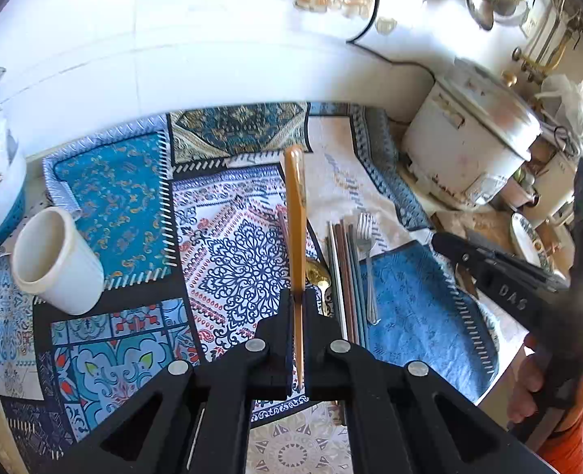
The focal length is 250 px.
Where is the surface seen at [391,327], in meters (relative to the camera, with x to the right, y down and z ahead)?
(0.127, 0.116, 0.287)

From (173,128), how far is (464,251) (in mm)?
407

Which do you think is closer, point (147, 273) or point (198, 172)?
point (147, 273)

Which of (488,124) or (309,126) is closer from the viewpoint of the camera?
(488,124)

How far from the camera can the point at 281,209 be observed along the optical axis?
1.137 ft

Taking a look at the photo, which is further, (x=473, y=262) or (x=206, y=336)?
(x=206, y=336)

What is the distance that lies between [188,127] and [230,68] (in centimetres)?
11.4

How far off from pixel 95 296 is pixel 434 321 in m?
0.439

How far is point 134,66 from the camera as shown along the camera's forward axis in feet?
0.772

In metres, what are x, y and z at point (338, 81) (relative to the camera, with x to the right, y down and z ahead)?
(0.083, -0.281, 0.381)

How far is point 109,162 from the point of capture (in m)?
0.318

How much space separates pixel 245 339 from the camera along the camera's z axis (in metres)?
0.244

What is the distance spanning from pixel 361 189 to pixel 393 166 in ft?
0.453

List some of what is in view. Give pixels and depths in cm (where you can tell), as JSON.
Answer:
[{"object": "yellow chopstick", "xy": [295, 215]}, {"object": "patterned patchwork cloth", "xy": [225, 256], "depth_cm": 29.0}]

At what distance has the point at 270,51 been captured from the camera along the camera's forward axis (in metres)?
0.299

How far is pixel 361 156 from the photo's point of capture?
0.464 m

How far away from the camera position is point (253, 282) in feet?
0.920

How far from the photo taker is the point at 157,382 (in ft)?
0.182
